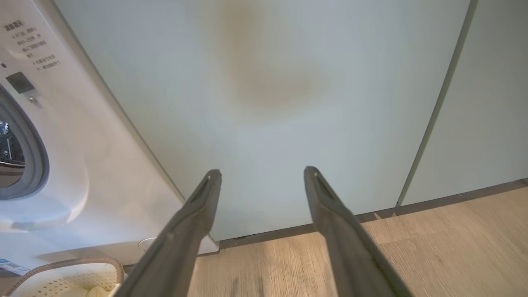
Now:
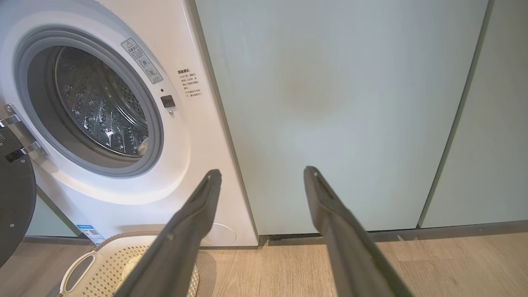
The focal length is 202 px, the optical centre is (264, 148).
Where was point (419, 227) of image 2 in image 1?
[399, 205]
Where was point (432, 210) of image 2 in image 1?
[415, 186]
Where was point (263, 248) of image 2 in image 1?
[226, 251]
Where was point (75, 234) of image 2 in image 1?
out of view
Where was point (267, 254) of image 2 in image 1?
[231, 258]
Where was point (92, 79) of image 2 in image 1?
out of view
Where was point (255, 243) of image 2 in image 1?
[216, 248]
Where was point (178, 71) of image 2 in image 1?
[6, 27]
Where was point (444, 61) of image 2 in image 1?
out of view
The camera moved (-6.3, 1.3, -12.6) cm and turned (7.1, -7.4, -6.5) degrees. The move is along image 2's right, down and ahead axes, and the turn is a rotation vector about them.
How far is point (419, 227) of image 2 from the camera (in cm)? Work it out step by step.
In image 1: (399, 205)
Lens distortion: small
With the camera's turn undone = (399, 205) rotated by (-7.1, 7.4, 6.5) degrees = (439, 260)
Shift in y = 260 - 227 = 33 px
Pixels from centre = 260 - 148 = 112 px
Depth = (focal length · move down - pixels from centre · move ahead) / shift = (202 · 1.3 - 112 · (-12.6)) / 33 = (262.6 - (-1411.2)) / 33 = 1673.8 / 33 = 50.7 cm
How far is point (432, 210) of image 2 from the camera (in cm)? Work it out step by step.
In image 1: (415, 186)
Lens distortion: too large to triangulate
Estimated depth ≈ 47.5 cm
